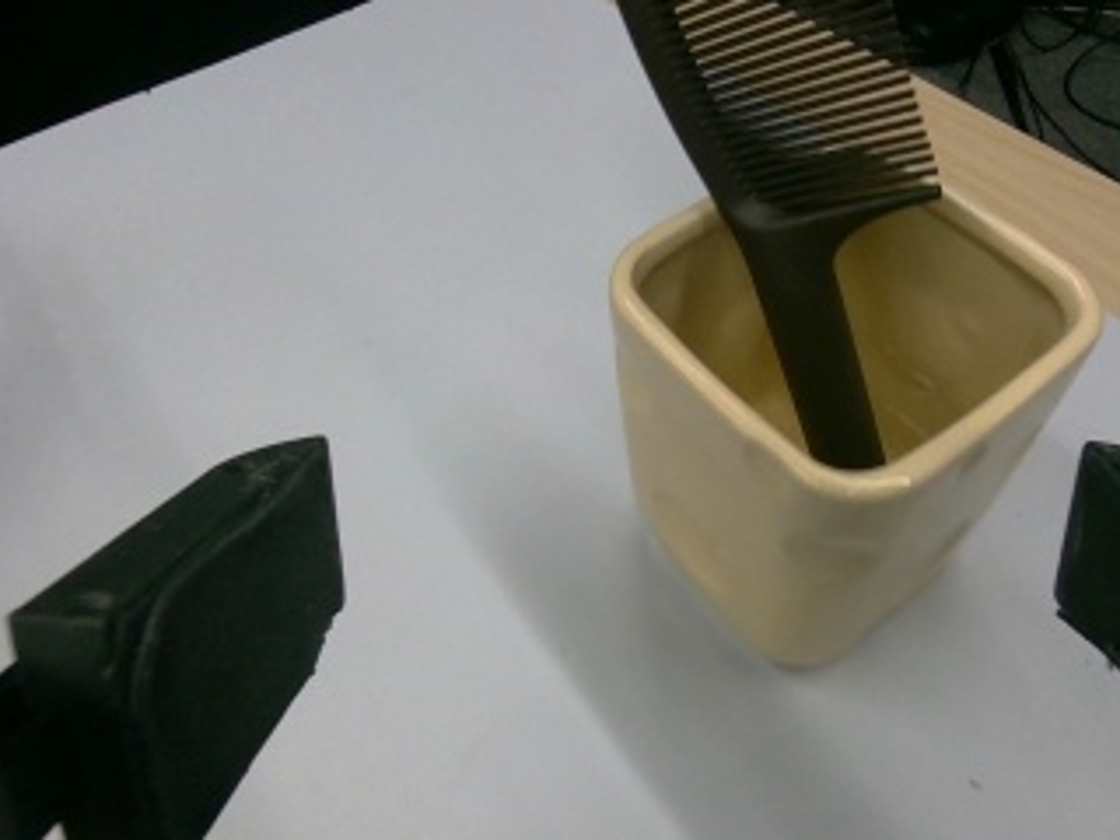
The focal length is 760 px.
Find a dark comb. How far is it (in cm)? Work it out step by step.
Pixel: (778, 78)
Opposite edges: (737, 237), (930, 154)
Size in the image = √((930 - 737)² + (237 - 154)²) = 210 px
Real size ≈ 4.3 cm
Depth = focal length · real size / size in the image = 760 · 4.3 / 210 = 15.6 cm
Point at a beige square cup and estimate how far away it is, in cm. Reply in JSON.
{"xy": [806, 544], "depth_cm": 15.2}
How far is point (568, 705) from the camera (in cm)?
22.0
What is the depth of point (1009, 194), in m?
0.35
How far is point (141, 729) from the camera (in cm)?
5.4
